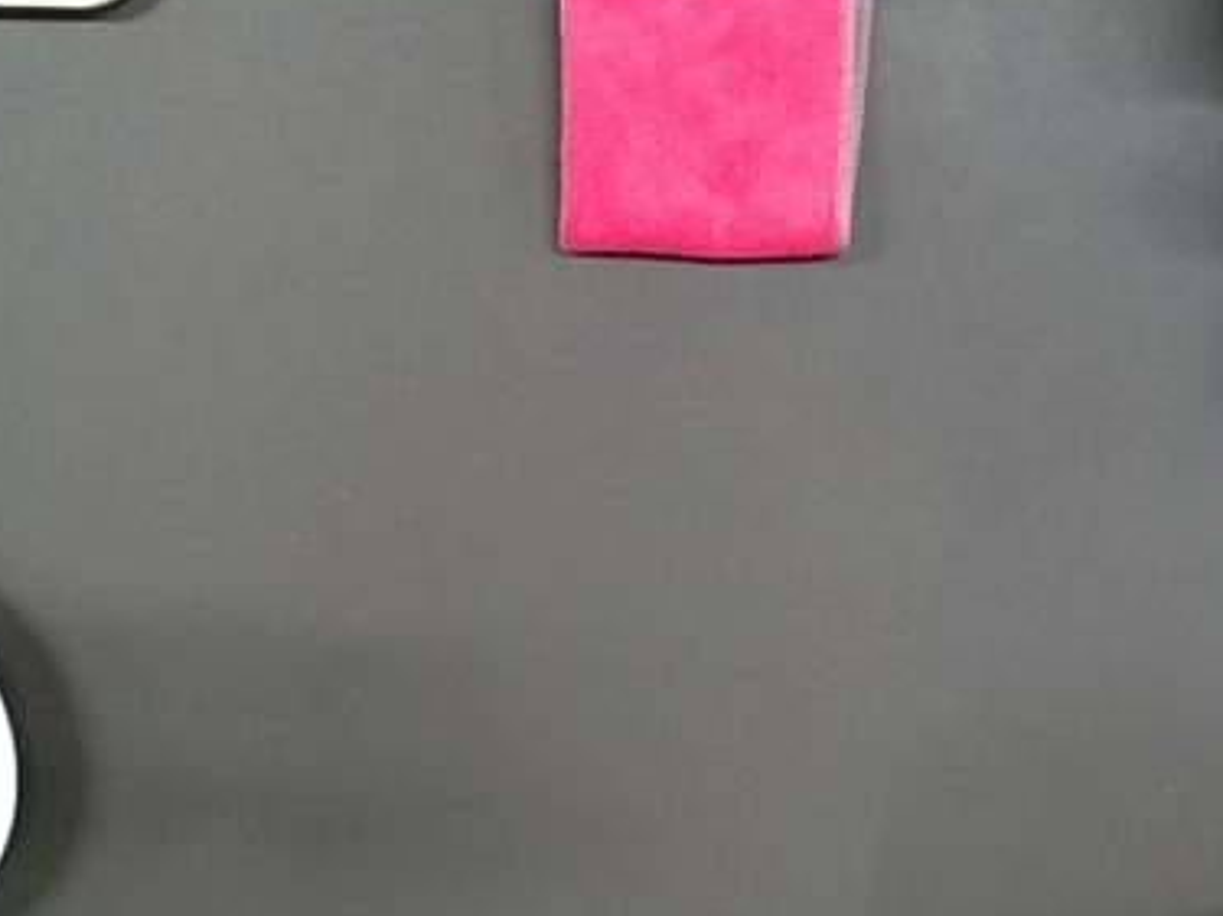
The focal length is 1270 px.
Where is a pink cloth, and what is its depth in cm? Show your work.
Position in the image: (712, 53)
Opposite edges: (564, 96), (864, 100)
Apparent size = √((864 - 564)² + (100 - 96)²) = 300 px
Physical size ≈ 12.0 cm
Depth = focal length · physical size / apparent size = 1270 · 12.0 / 300 = 50.8 cm
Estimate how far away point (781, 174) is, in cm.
51.1
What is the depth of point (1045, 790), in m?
0.573
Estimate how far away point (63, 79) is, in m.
0.543
